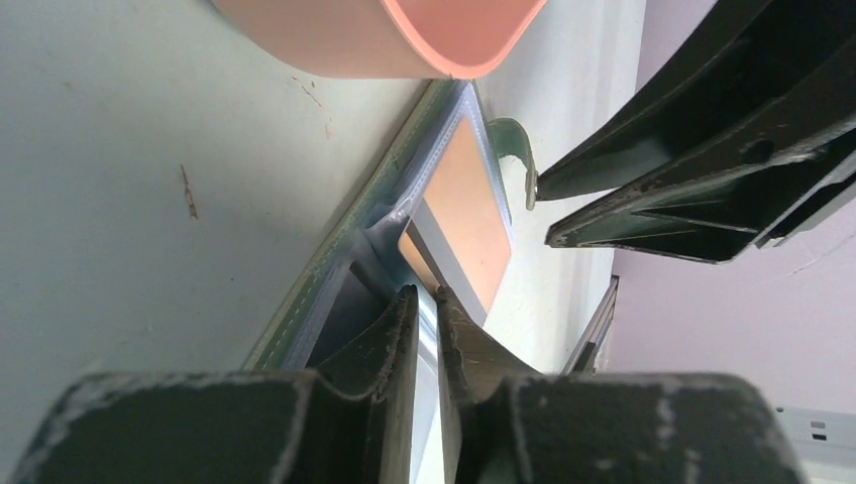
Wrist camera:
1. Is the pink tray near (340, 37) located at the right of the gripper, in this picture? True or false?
false
